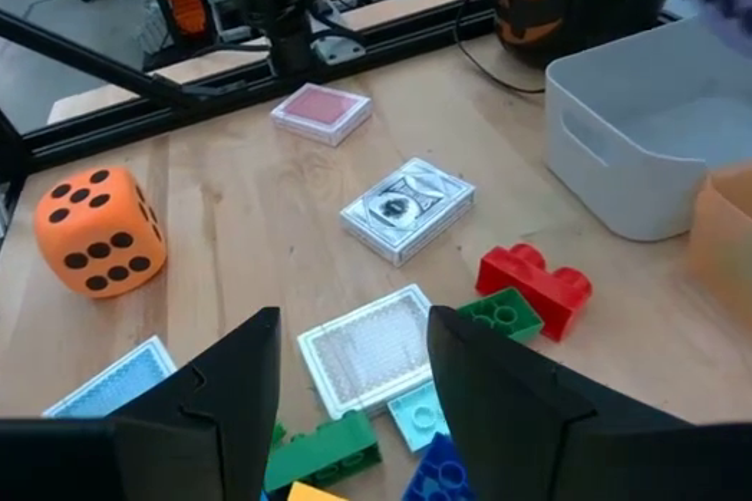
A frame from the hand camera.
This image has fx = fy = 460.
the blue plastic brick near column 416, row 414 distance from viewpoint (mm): 268
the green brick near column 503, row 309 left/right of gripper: right
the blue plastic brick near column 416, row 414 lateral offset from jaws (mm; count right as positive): 51
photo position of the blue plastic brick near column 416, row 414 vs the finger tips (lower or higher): lower
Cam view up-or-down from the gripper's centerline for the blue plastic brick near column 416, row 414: down
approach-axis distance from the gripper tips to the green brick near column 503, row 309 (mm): 161
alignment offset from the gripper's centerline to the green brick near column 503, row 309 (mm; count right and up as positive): (110, -83)
